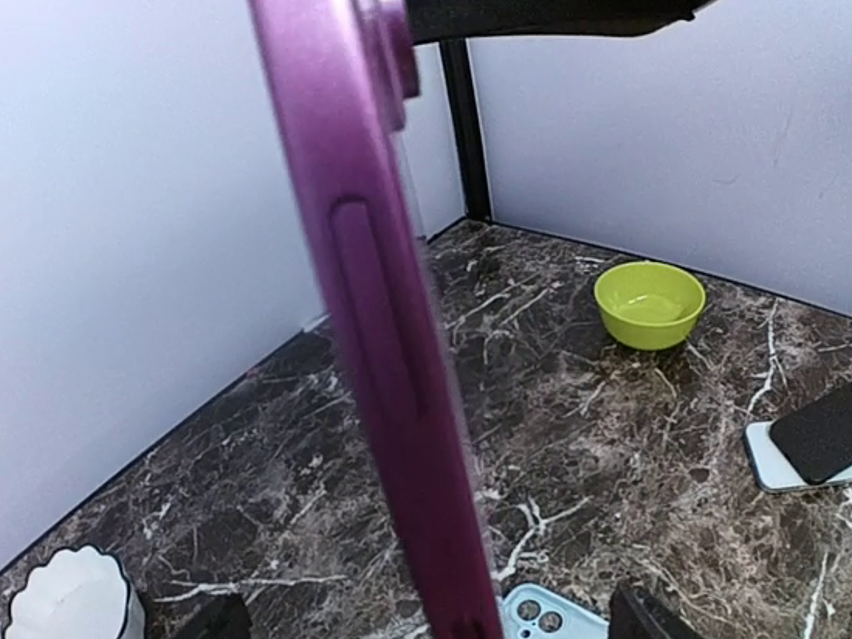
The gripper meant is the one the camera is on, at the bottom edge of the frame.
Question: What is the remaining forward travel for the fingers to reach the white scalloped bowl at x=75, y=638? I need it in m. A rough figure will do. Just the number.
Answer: 0.14

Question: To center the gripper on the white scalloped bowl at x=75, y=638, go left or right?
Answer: left

